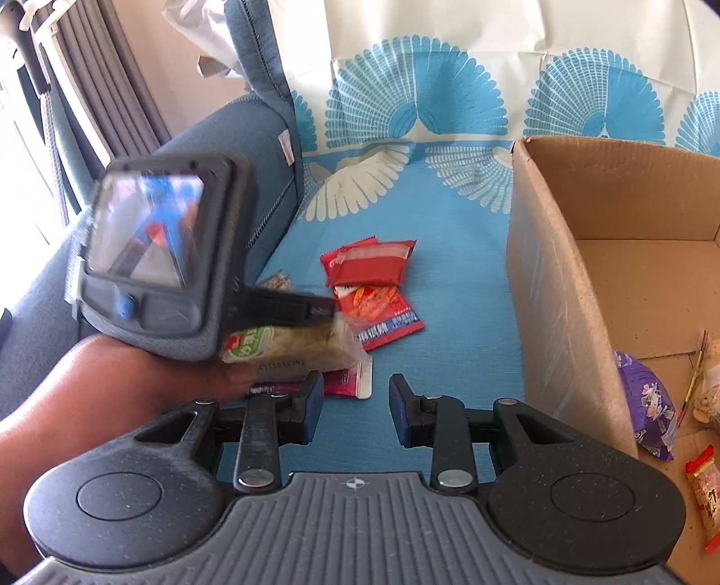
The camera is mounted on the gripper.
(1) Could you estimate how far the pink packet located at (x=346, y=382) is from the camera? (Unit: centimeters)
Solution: The camera is 24.9 centimeters from the pink packet located at (x=346, y=382).
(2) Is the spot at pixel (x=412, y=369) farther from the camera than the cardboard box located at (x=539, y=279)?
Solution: Yes.
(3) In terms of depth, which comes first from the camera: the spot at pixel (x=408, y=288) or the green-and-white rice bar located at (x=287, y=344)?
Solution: That's the green-and-white rice bar located at (x=287, y=344).
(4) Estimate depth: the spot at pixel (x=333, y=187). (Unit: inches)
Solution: 17.0 inches or so.
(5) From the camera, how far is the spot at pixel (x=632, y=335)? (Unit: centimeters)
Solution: Around 18.5 centimeters.
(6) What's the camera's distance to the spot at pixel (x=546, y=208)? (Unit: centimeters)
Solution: Roughly 15.1 centimeters from the viewpoint.
